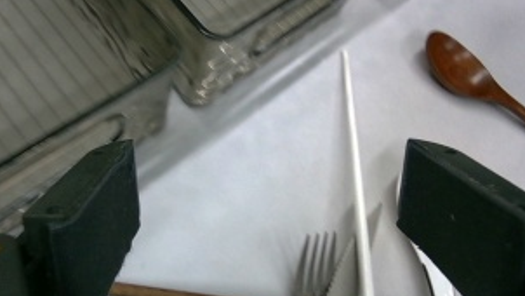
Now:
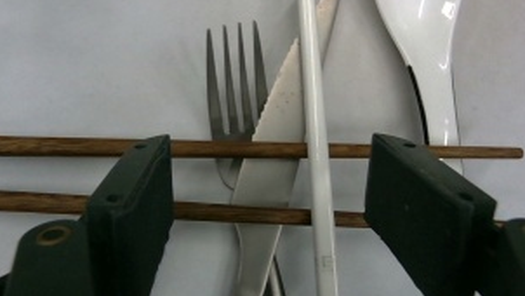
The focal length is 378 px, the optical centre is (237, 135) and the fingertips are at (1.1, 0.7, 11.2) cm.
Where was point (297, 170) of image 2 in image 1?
out of view
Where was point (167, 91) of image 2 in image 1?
[265, 265]
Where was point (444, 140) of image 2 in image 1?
out of view
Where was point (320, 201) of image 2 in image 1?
out of view
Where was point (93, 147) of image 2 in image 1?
out of view
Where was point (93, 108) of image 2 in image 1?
[217, 272]
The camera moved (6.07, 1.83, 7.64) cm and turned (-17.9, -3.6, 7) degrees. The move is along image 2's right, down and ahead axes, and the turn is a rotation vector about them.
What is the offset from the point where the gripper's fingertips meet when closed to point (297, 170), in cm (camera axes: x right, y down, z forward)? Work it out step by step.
Same point in image 1: out of view, so can't triangulate
Depth ≈ 14.3 cm
Right of the camera = (x - centre x) × depth / focal length = (297 - 237) × 14.3 / 378 = 2.3 cm
Down from the camera = (y - centre y) × depth / focal length = (170 - 135) × 14.3 / 378 = 1.3 cm
From the fingertips = (right, down, depth) - fingertips = (2.3, 1.3, 14.3) - (1.1, 0.7, 11.2) = (1.2, 0.6, 3.1) cm
Would the fingertips close on that exact spot? no
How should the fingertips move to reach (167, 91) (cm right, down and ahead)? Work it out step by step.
Same point in image 1: (265, 265)
Lens distortion: small
Without the rotation = (265, 265) rotated by (17.9, 3.6, -7) degrees = (295, 137)
Shift in x = 295 - 167 = 128 px
Pixels from centre = 295 - 237 = 58 px
Depth = (focal length × move right - pixels from centre × move ahead) / shift = (378 × 6.07 - 58 × 7.64) / 128 = (2294.46 - 443.12) / 128 = 1851.34 / 128 = 14.5 cm
Right of the camera = (x - centre x) × depth / focal length = (167 - 237) × 14.5 / 378 = -2.7 cm
Down from the camera = (y - centre y) × depth / focal length = (91 - 135) × 14.5 / 378 = -1.7 cm
From the fingertips = (right, down, depth) - fingertips = (-2.7, -1.7, 14.5) - (1.1, 0.7, 11.2) = (-3.8, -2.4, 3.3) cm
Would the fingertips close on that exact spot? no
